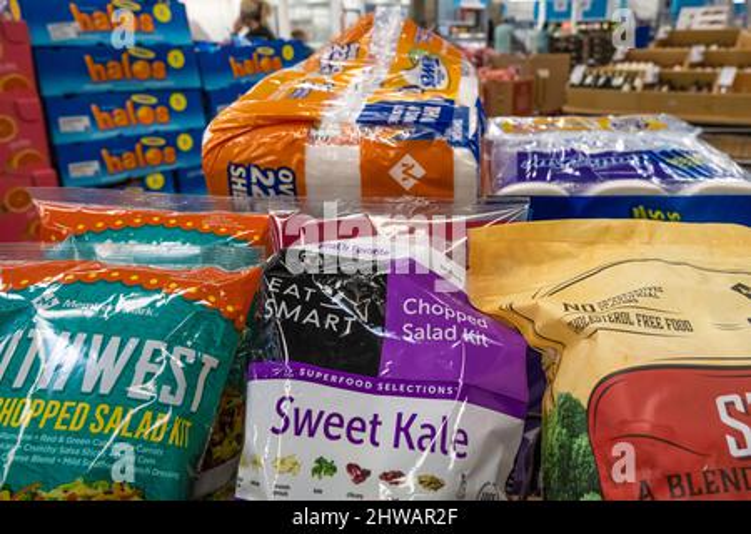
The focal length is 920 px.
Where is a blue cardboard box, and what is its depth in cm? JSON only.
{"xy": [115, 69], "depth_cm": 243.0}
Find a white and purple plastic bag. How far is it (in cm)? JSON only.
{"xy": [378, 382], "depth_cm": 74.2}
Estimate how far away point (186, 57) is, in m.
2.62
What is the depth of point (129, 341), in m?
0.78
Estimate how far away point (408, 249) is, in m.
0.84
